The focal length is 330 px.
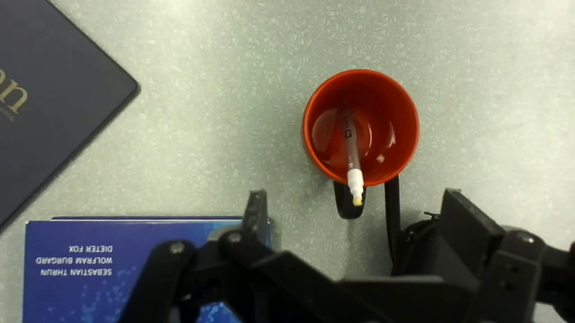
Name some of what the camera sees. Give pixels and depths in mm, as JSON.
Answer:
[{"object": "marker", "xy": [352, 148], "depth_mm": 260}]

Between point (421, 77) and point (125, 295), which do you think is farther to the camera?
point (421, 77)

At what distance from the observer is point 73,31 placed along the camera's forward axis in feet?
1.031

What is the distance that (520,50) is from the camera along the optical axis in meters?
0.343

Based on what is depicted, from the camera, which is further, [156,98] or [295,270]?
[156,98]

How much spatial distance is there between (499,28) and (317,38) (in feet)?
0.623

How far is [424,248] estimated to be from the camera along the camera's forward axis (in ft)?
0.945

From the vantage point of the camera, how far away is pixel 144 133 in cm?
32.5

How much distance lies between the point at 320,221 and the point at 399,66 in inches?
6.99

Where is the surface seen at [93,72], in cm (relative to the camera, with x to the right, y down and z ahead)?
(-18.8, -8.7, 31.7)

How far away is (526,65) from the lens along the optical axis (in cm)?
34.3

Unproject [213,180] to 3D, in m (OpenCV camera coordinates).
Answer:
(-0.075, 0.017, 0.328)

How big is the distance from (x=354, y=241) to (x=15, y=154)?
33.6 centimetres

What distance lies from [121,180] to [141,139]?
45mm

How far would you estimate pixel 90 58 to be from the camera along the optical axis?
31.6cm

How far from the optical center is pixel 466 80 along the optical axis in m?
0.339

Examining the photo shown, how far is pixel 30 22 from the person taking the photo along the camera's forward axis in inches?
12.16

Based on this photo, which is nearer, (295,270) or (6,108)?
(295,270)
